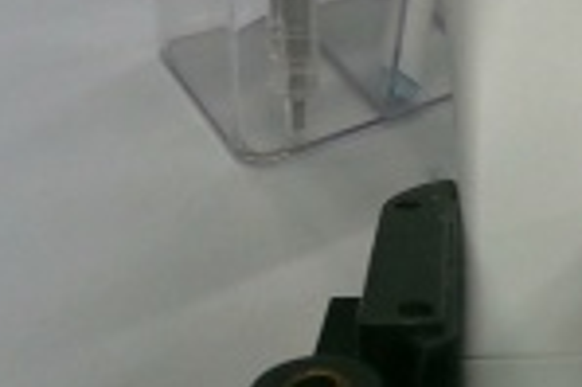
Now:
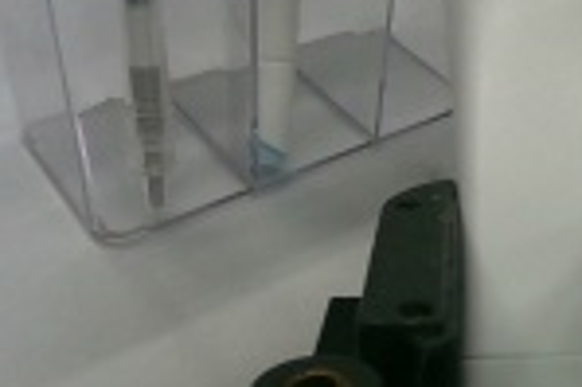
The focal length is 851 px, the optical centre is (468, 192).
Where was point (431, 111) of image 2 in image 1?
hidden
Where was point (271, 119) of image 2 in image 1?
[411, 48]
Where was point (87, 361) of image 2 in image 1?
[234, 274]
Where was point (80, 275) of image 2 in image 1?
[222, 191]
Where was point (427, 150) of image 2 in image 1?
hidden
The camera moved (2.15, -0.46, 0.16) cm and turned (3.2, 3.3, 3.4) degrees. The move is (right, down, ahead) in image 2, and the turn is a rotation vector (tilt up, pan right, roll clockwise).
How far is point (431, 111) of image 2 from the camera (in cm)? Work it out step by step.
Match in image 1: hidden, so can't triangulate
Depth by eye: about 26.9 cm
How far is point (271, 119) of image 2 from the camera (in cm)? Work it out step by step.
Match in image 1: (411, 48)
Lens distortion: small
Without the rotation = (411, 48) rotated by (-3.2, -3.3, -3.4) degrees = (355, 101)
Disparity in x = 355 - 271 = 84 px
Pixels from centre = 355 - 468 = -113 px
Depth = (focal length * move right - pixels from centre * move ahead) / disparity = (851 * 2.15 - (-113) * 0.16) / 84 = (1829.65 - (-18.08)) / 84 = 1847.73 / 84 = 22.0 cm
